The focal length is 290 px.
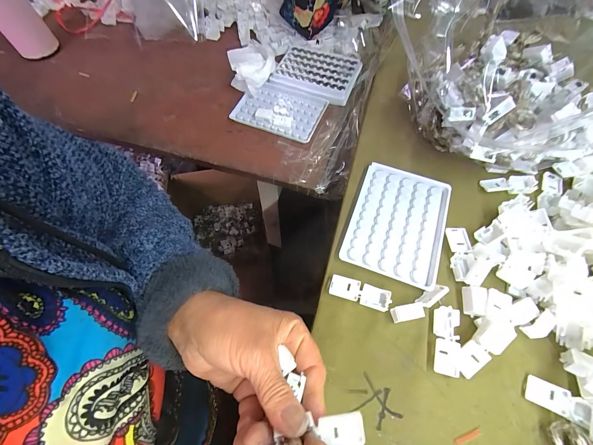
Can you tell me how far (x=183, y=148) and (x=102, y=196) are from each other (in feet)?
0.521

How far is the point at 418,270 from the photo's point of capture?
27.9 cm

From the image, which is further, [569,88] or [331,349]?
[569,88]

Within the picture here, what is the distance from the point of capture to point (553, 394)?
23.0cm

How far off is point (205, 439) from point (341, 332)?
0.211 m

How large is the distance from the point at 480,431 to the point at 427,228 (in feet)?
0.576

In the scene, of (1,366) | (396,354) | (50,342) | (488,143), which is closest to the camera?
(1,366)

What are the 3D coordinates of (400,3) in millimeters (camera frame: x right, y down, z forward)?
(101, -212, 276)

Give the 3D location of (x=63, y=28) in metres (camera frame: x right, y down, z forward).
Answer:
(-0.447, -0.372, 0.548)

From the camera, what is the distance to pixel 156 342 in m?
0.213

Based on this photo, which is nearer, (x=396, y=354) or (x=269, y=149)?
(x=396, y=354)

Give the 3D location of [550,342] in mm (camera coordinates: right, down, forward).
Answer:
(224, 106, 252)

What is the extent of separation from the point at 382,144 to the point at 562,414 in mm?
303

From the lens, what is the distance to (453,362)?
240 mm

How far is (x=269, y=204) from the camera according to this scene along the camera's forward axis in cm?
58.5

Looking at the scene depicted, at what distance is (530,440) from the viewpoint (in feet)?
0.727

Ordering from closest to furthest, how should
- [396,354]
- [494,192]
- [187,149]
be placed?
[396,354] < [494,192] < [187,149]

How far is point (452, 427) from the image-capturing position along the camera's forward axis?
227mm

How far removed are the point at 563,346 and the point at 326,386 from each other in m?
0.209

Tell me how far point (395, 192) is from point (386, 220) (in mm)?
39

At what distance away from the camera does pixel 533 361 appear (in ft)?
0.812

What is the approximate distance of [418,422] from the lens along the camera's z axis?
229 mm
